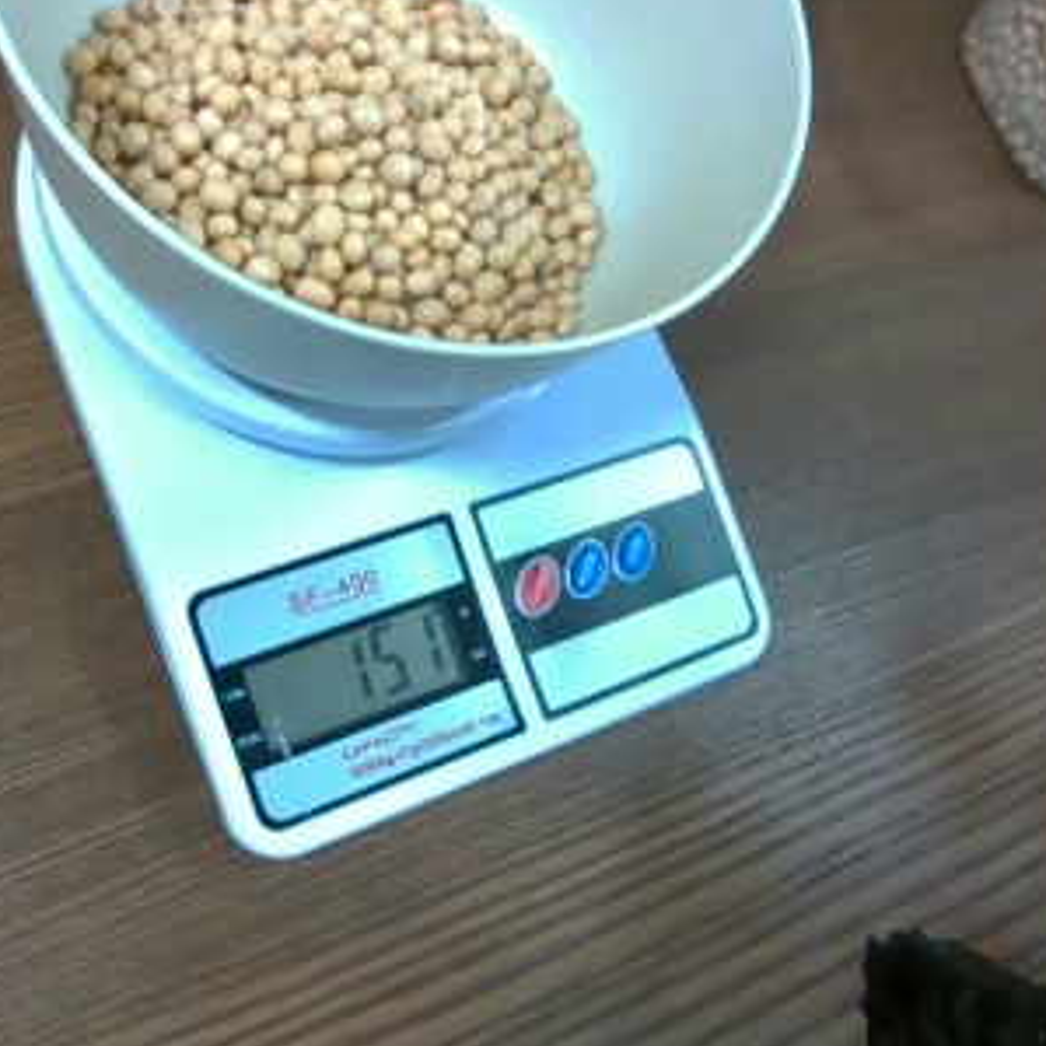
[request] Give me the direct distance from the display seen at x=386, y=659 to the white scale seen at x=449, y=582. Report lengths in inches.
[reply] 1.0 inches.
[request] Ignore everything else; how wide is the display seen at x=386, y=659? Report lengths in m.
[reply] 0.020 meters.
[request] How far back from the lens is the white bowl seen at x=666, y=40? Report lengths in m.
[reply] 0.264 meters.
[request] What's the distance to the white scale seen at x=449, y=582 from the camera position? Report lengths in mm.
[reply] 271 millimeters.
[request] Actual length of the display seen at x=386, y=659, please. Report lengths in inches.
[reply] 1.9 inches.
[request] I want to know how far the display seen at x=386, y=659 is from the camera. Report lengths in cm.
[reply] 26.3 centimeters.
